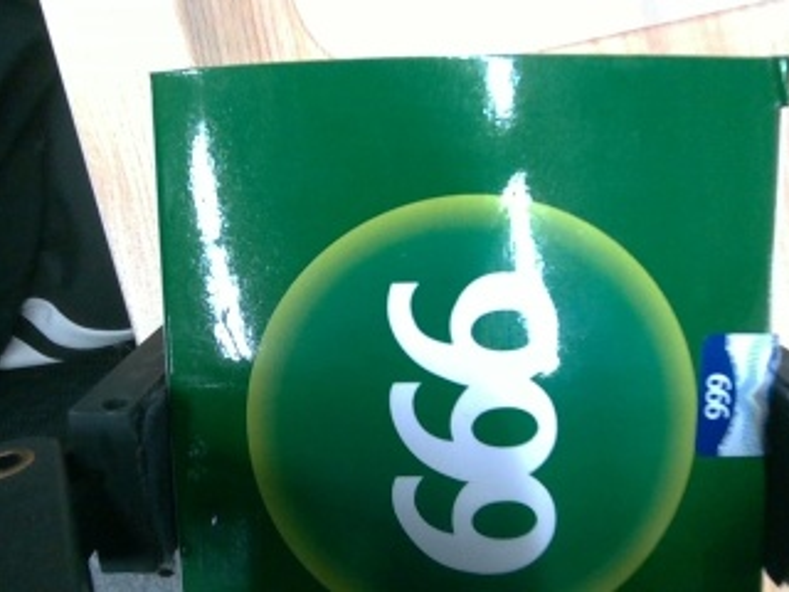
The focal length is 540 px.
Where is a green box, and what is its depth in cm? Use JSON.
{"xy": [467, 230], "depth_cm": 6.5}
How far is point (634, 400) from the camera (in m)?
0.07
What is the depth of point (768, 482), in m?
0.07
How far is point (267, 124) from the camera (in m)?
0.06
